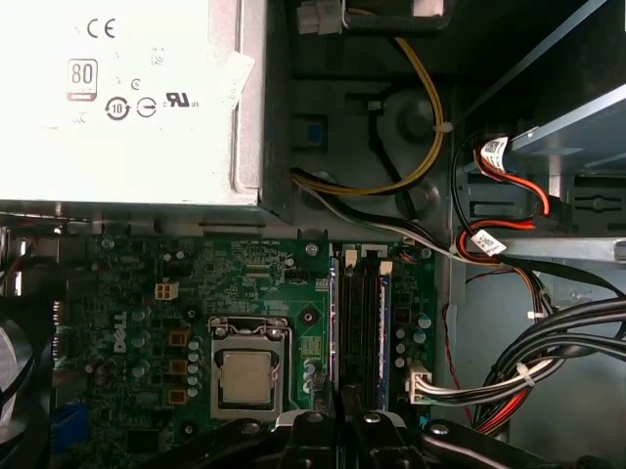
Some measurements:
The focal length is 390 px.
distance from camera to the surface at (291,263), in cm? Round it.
24 centimetres

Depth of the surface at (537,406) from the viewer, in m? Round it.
0.27 metres

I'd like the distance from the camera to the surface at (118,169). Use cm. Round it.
11 centimetres

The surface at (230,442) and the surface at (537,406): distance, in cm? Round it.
26 centimetres

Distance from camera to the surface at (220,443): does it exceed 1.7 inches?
yes

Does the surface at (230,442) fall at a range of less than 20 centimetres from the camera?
yes

